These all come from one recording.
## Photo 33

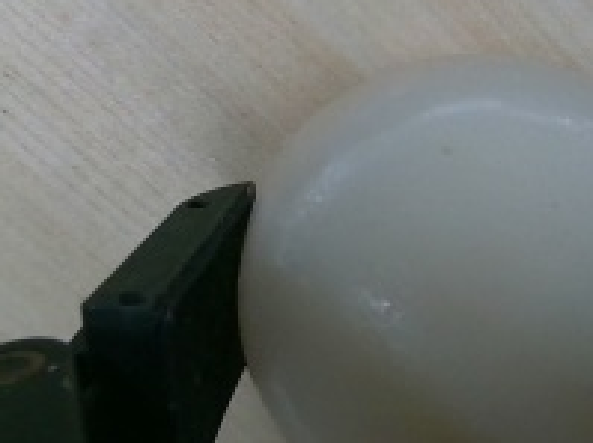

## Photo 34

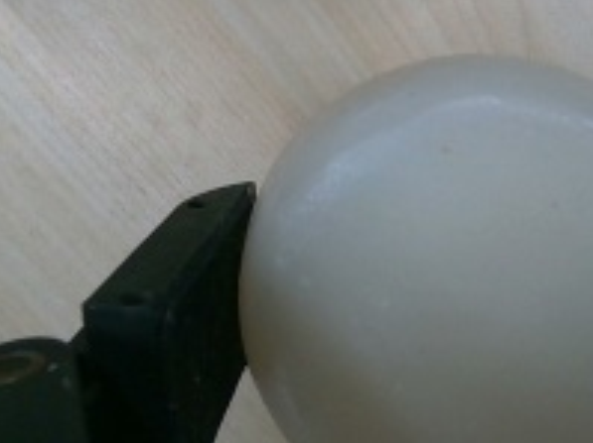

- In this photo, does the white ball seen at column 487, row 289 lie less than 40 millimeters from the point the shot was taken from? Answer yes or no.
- No.
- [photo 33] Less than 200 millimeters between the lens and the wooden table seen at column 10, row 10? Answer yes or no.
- Yes.
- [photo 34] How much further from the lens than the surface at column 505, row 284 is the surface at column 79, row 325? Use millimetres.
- About 96 millimeters.
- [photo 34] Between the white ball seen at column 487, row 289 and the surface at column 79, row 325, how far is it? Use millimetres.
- About 122 millimeters.
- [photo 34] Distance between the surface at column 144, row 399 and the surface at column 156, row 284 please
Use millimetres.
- About 12 millimeters.
